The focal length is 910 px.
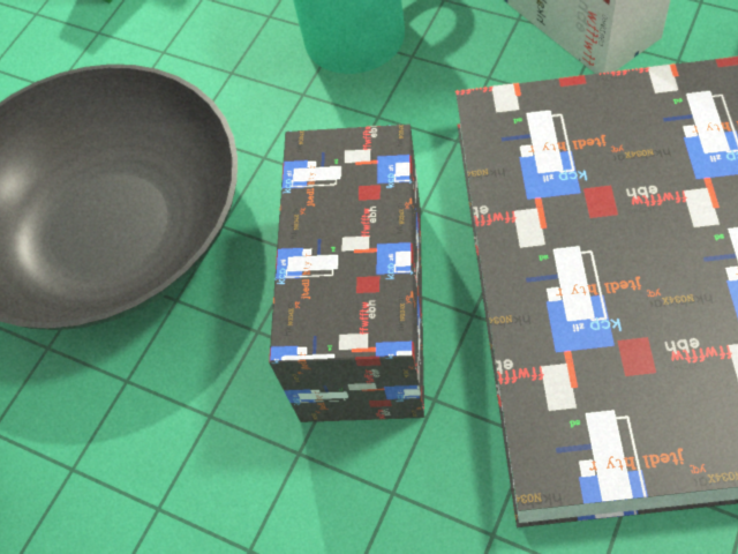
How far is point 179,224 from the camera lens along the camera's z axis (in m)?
0.538

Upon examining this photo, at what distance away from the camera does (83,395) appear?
0.497m

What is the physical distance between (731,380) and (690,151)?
0.440 feet

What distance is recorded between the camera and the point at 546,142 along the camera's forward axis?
50.4 cm

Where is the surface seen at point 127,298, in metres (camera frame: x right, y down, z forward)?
(-0.134, 0.012, 0.511)

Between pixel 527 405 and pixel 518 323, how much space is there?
1.71 inches

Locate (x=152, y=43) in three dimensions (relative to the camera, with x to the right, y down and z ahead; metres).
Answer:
(-0.145, -0.157, 0.619)

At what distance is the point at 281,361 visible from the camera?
1.333 feet

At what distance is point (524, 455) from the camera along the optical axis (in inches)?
16.52

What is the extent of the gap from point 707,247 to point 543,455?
0.141m

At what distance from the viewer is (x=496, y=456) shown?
0.453 metres

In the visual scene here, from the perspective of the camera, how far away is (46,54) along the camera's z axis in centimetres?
62.5

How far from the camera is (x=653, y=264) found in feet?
1.507

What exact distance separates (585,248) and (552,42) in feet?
0.578

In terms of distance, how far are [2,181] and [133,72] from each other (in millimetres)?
102

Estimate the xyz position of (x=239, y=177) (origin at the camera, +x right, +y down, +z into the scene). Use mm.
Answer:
(-79, -61, 556)

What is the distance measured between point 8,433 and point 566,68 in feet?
1.277

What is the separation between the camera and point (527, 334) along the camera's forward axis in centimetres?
44.9
